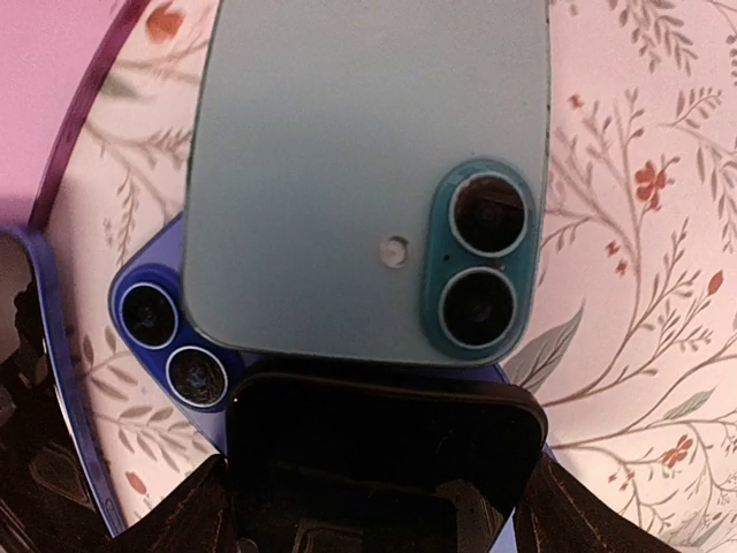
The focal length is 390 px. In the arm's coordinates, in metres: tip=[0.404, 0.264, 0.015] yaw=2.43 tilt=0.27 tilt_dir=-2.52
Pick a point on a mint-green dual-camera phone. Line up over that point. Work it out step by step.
Mint-green dual-camera phone: pixel (370, 173)
Spot straight below the gripper: (375, 475)
Error right in the image ≈ 0.000 m
Error up in the image ≈ 0.074 m
Image right, in the arm's axes = (cos(yaw), sin(yaw)) = (cos(2.43), sin(2.43)) = (-0.757, 0.653)
Image up, in the arm's axes = (-sin(yaw), cos(yaw)) = (-0.653, -0.757)
Move = error right × image right + error up × image up = 0.000 × (-0.757, 0.653) + 0.074 × (-0.653, -0.757) = (-0.048, -0.056) m
New position = tip + move = (0.404, 0.264) + (-0.048, -0.056) = (0.356, 0.208) m
Length of the move = √((-0.048)² + (-0.056)²) = 0.074 m
Already lined up (within 0.02 m)? 0.074 ≥ 0.02, so no
